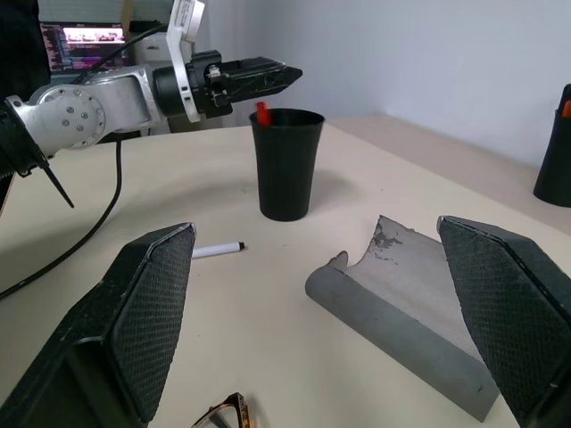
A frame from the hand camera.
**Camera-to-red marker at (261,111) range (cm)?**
39.9cm.

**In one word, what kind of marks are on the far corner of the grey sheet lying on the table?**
Stains

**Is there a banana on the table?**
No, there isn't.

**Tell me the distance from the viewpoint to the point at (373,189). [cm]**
49.5cm.

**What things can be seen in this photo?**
A robot arm, black cups, a white marker with a dark end, a grey cloth, part of a pair of glasses and a screen are in view, along with the gripper's own fingers.

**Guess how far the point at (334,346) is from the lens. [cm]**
26.1cm.

